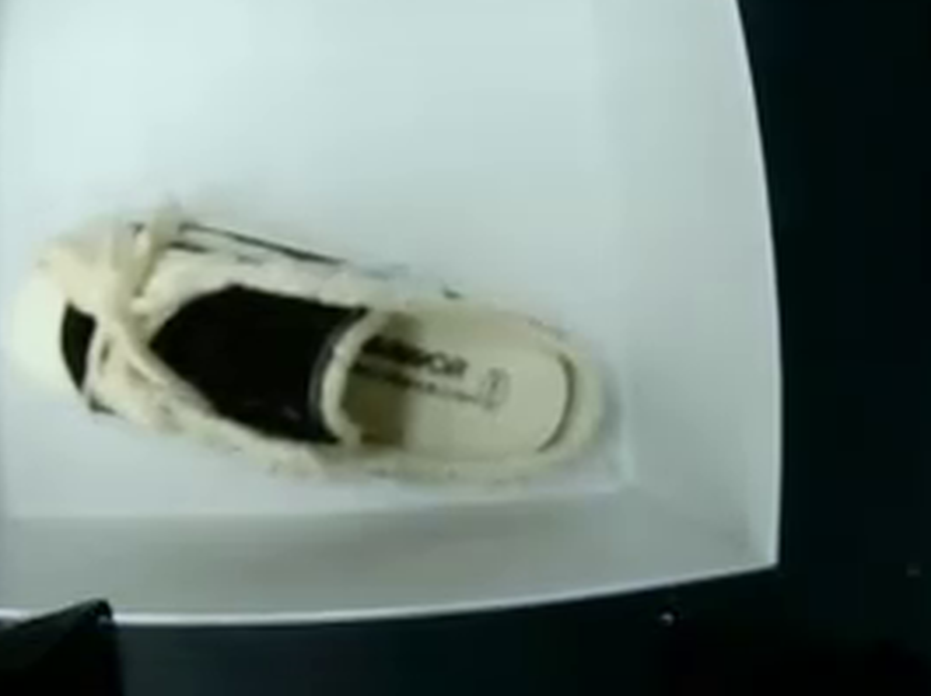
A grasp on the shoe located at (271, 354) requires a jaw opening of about 0.080 m.
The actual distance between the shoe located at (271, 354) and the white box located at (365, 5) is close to 0.190 m.
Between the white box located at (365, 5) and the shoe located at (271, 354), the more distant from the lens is the white box.
